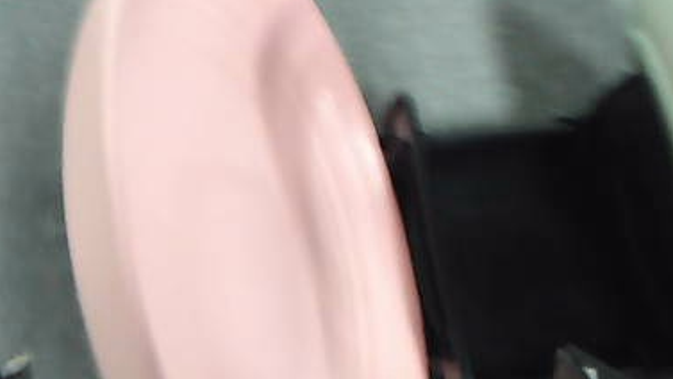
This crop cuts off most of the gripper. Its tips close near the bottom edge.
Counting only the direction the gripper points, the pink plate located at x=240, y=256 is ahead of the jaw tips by 13.1 cm.
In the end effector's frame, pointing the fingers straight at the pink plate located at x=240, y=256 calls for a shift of 1.9 cm left and 4.3 cm down.
